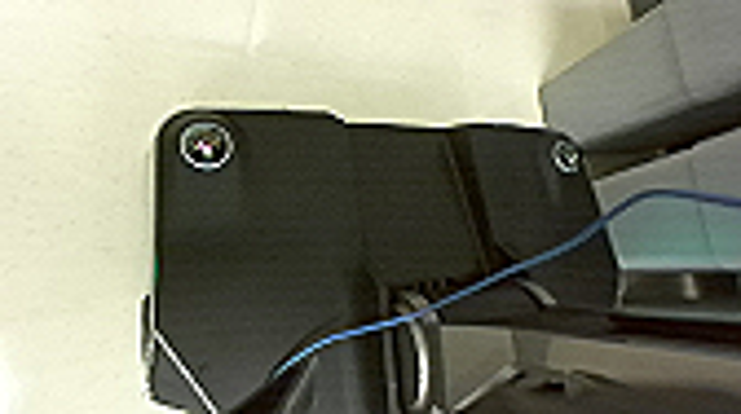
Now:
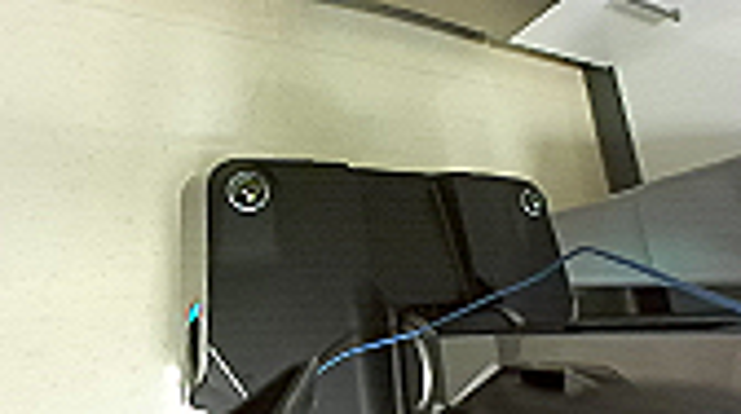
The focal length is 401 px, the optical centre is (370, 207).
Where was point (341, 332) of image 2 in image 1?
[322, 318]
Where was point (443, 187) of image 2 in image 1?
[457, 141]
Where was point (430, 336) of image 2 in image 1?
[429, 322]
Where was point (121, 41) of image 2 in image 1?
out of view
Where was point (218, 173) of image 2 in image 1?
[170, 126]
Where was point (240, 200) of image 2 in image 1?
[196, 156]
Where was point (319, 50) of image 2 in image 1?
out of view
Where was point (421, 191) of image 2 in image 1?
[430, 148]
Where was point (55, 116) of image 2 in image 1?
[16, 78]
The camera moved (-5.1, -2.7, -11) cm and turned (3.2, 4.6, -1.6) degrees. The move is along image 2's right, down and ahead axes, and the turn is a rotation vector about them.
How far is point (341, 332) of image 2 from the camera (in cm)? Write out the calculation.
Match in image 1: (322, 318)
Lens distortion: small
Without the rotation = (322, 318) rotated by (-3.2, -4.6, 1.6) degrees = (284, 342)
Shift in x = 284 - 341 = -57 px
Pixels from centre = 284 - 370 = -86 px
Depth = (focal length * move right - pixels from centre * move ahead) / shift = (401 * (-5.1) - (-86) * (-11)) / (-57) = (-2045.1 - 946) / (-57) = -2991.1 / (-57) = 52.5 cm
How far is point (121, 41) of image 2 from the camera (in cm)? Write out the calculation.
Match in image 1: out of view, so can't triangulate
Depth ≈ 80.2 cm
